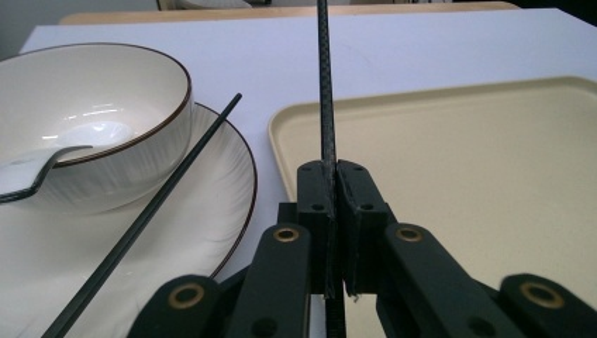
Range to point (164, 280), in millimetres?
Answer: 159 mm.
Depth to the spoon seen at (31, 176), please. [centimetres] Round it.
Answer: 10 cm.
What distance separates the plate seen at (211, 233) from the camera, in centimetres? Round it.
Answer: 18 cm.
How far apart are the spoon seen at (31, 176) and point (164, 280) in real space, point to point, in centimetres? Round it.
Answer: 8 cm.
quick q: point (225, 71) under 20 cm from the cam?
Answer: No.
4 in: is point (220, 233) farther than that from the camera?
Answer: Yes.
